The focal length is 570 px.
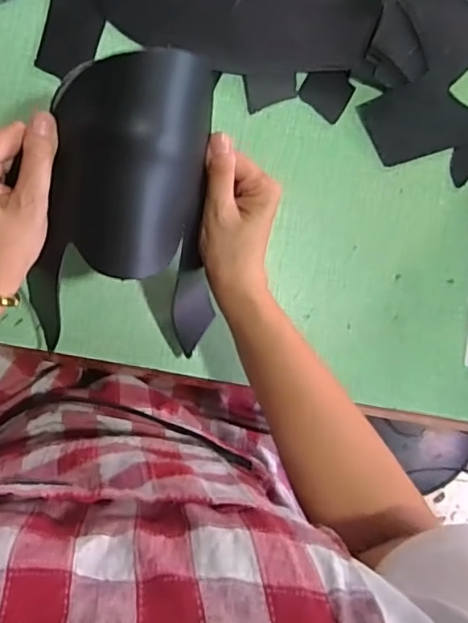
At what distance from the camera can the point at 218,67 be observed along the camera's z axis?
1.669 ft

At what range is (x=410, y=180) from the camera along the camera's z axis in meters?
0.564

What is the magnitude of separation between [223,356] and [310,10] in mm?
334

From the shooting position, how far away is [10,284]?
0.355m

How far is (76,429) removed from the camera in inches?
17.75

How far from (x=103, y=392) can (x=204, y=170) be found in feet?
0.727

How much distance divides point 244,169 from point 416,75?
24.0 centimetres

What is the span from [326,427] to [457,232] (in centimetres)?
26.1

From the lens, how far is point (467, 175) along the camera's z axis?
58.2cm

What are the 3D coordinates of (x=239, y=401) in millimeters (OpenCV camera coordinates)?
(0, 76, 551)

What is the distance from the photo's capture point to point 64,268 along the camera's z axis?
18.65 inches

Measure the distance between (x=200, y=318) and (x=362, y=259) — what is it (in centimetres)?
16.5

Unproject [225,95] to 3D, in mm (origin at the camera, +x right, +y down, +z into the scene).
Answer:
(-9, -204, 511)

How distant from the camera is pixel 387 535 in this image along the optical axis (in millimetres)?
422

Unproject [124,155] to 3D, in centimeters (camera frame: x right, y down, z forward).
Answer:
(-7.1, -10.2, 34.7)

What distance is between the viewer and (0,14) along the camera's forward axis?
0.450m

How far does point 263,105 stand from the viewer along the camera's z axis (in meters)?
0.521
